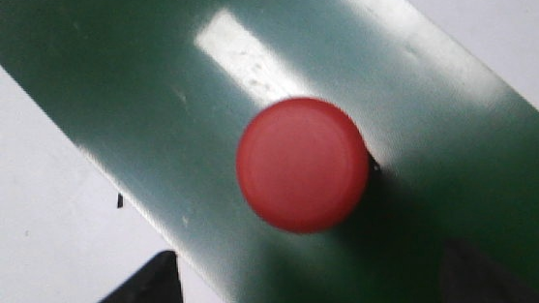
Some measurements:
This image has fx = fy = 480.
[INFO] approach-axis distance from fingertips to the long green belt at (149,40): 0.126m
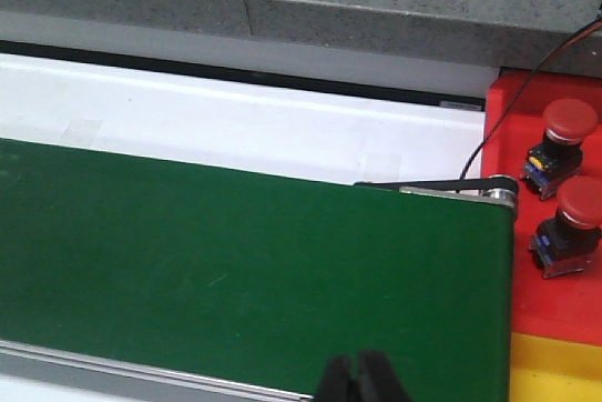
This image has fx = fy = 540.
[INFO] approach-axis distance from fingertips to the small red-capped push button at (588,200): 0.246m
